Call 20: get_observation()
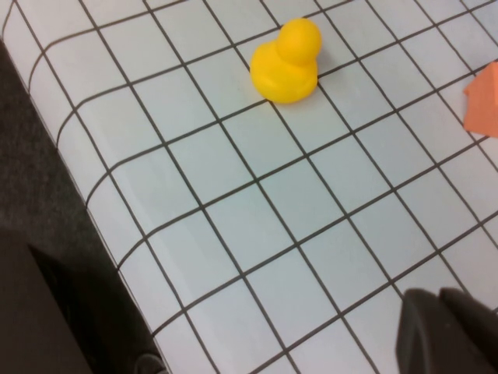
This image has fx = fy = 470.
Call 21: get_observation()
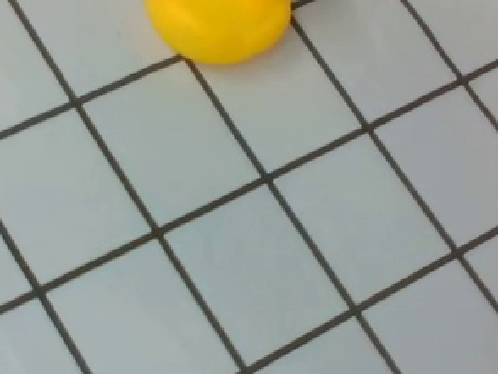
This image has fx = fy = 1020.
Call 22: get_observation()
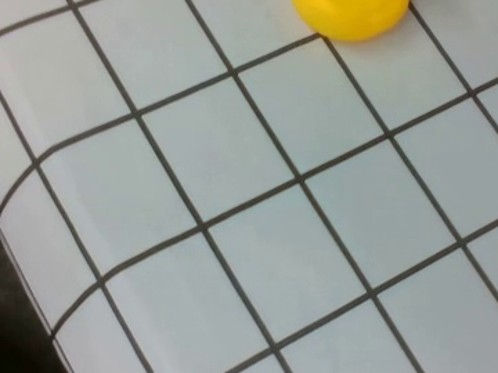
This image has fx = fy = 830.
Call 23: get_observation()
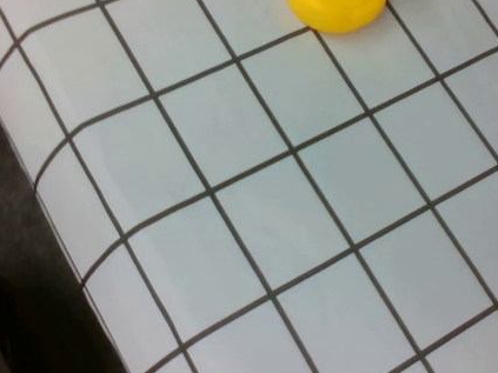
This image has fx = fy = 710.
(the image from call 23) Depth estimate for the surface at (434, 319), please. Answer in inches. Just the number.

10.8

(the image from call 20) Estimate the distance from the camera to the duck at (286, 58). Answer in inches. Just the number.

12.0

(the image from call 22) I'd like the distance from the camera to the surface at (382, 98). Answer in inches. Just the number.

12.2

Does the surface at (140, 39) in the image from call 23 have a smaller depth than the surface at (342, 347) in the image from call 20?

No

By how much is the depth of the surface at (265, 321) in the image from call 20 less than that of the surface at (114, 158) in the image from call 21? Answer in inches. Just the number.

1.6

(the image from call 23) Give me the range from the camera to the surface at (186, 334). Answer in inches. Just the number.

10.4

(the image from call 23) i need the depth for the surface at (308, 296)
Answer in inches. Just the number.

10.7

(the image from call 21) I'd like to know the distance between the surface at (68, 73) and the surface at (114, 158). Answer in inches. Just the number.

1.3

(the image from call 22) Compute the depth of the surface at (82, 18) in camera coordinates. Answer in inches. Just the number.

12.4

